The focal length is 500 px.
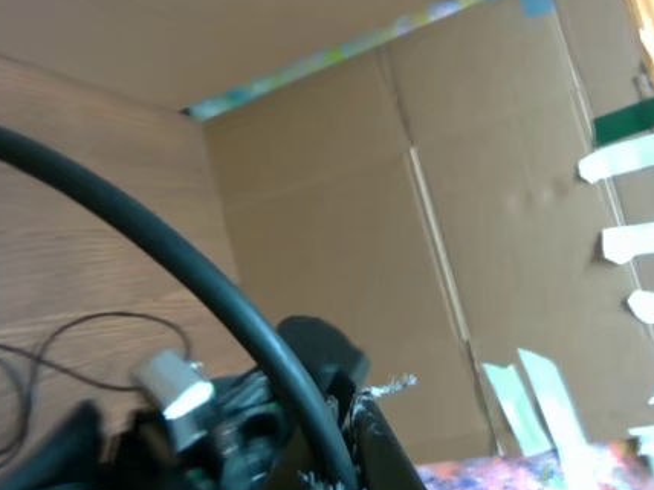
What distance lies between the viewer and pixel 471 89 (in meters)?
0.885

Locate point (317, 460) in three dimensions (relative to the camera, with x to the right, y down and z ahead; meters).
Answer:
(-0.001, 0.030, 0.069)

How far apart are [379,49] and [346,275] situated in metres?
0.445

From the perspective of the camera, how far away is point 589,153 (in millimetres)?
811

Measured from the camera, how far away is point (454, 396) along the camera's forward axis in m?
0.921

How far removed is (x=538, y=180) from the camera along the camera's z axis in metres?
0.845

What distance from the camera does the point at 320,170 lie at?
3.321ft

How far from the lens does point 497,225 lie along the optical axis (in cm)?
87.6

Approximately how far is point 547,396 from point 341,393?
26.66 inches

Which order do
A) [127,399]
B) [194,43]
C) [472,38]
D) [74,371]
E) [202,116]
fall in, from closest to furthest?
[74,371], [127,399], [194,43], [472,38], [202,116]

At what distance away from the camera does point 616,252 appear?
80.0 centimetres

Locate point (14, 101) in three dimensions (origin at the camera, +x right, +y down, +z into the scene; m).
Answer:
(-0.439, -0.203, 0.715)

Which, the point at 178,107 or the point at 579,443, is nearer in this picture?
the point at 579,443

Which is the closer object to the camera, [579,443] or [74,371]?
[74,371]

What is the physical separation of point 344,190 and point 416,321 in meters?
0.293

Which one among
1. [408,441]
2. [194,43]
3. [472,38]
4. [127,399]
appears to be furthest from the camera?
[408,441]

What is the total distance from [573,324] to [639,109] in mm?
372

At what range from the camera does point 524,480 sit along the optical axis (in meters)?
0.874

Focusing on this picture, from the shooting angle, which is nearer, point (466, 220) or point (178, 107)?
point (466, 220)

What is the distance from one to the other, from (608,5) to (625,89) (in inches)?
5.62

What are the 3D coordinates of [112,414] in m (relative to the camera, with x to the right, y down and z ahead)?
(-0.302, 0.239, 0.712)

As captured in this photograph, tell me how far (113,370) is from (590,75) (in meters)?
0.887

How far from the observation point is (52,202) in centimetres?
72.4
